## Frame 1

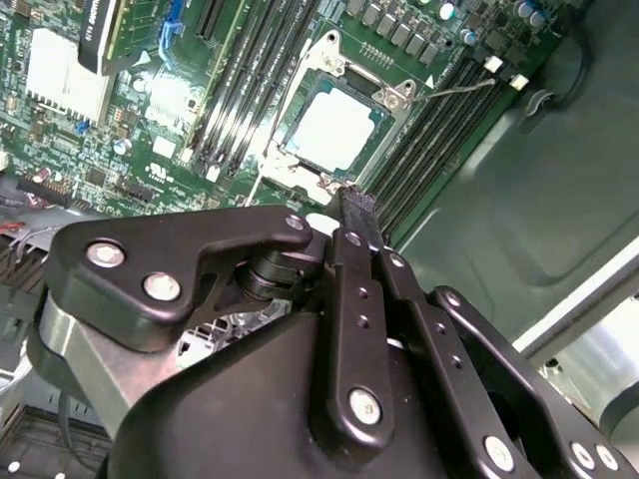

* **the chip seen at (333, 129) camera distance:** 253 mm.
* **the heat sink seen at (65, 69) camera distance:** 233 mm.
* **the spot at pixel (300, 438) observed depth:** 60 mm.
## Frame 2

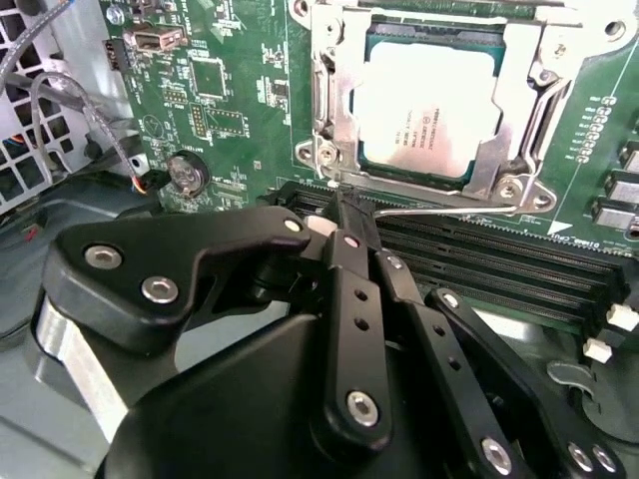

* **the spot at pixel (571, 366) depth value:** 162 mm.
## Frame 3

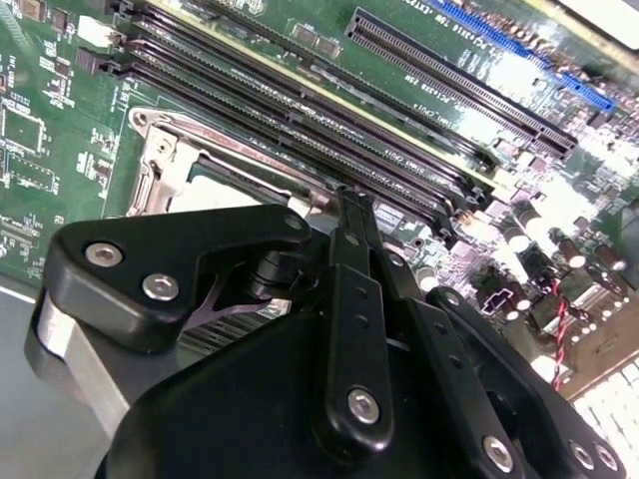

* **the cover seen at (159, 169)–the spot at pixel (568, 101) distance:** 158 mm.
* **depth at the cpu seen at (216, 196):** 162 mm.
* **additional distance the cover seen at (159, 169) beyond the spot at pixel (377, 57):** 28 mm.
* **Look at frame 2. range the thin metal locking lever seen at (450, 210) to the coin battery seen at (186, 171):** 129 mm.
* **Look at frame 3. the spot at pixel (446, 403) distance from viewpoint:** 73 mm.
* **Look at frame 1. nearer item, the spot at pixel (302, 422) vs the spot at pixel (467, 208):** The spot at pixel (302, 422).
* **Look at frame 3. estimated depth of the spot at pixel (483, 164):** 135 mm.
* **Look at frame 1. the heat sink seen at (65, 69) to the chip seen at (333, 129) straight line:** 165 mm.
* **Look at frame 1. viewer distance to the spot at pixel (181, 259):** 79 mm.
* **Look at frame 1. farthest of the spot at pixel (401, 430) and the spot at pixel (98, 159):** The spot at pixel (98, 159).
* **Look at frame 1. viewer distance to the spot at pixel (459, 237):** 247 mm.
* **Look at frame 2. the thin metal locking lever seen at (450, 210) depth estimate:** 154 mm.
